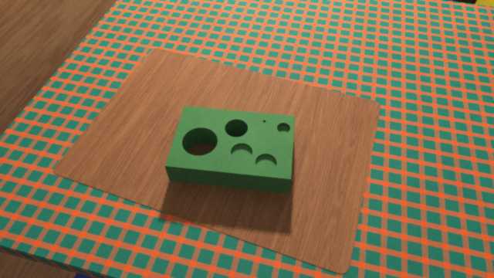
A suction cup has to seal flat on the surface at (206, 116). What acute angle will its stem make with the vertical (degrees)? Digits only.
0
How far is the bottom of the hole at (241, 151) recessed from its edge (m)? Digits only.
0.005
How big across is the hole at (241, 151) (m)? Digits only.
0.031
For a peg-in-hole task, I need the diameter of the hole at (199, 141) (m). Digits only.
0.052
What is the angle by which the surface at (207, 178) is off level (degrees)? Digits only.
90
